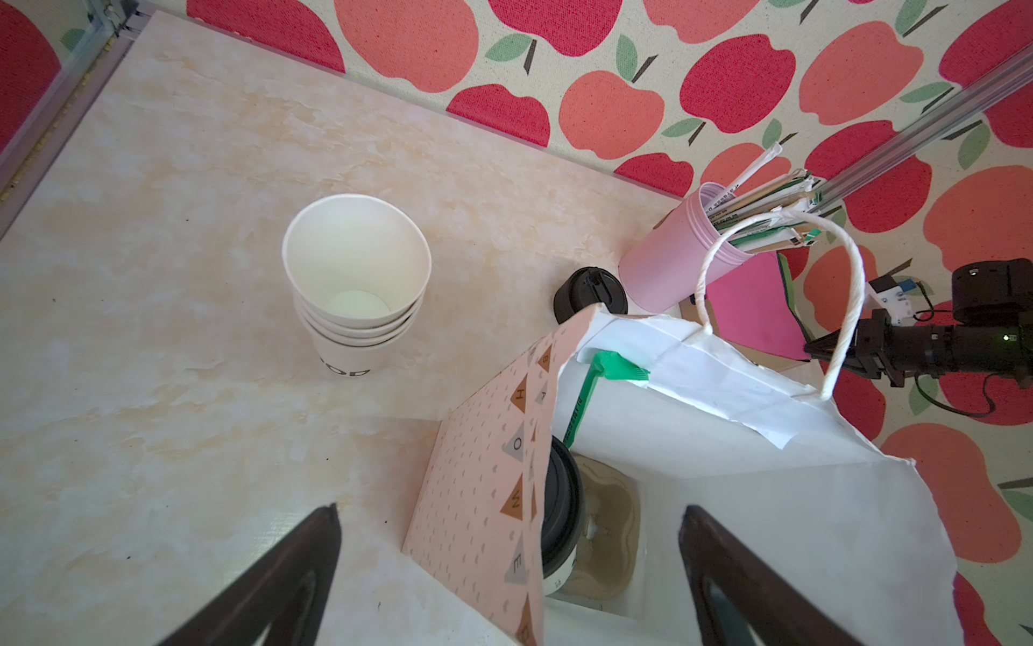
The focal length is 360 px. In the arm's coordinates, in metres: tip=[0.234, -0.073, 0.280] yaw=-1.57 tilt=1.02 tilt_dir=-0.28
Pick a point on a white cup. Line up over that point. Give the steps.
White cup: pixel (356, 252)
Where the gripper would land: (383, 522)
Error right in the image ≈ -0.061 m
Error up in the image ≈ 0.173 m
Image right, in the arm's axes = (cos(yaw), sin(yaw)) = (cos(-1.57), sin(-1.57)) = (0.001, -1.000)
Image up, in the arm's axes = (-sin(yaw), cos(yaw)) = (1.000, 0.001)
Move = error right * image right + error up * image up = -0.061 * (0.001, -1.000) + 0.173 * (1.000, 0.001) = (0.173, 0.061) m
Target = tip + move = (0.234, -0.073) + (0.173, 0.061) = (0.407, -0.012) m
Length of the move = sqrt(0.173^2 + 0.061^2) = 0.183 m
Lined up before moving (within 0.02 m)? 0.183 >= 0.02, so no
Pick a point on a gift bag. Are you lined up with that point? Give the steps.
Gift bag: pixel (733, 440)
Where the gripper would land: (383, 522)
Error right in the image ≈ 0.196 m
Error up in the image ≈ 0.046 m
Image right, in the arm's axes = (cos(yaw), sin(yaw)) = (cos(-1.57), sin(-1.57)) = (0.001, -1.000)
Image up, in the arm's axes = (-sin(yaw), cos(yaw)) = (1.000, 0.001)
Move = error right * image right + error up * image up = 0.196 * (0.001, -1.000) + 0.046 * (1.000, 0.001) = (0.046, -0.196) m
Target = tip + move = (0.234, -0.073) + (0.046, -0.196) = (0.280, -0.269) m
Length of the move = sqrt(0.046^2 + (-0.196)^2) = 0.201 m
Lined up (within 0.02 m)? 0.201 >= 0.02, so no
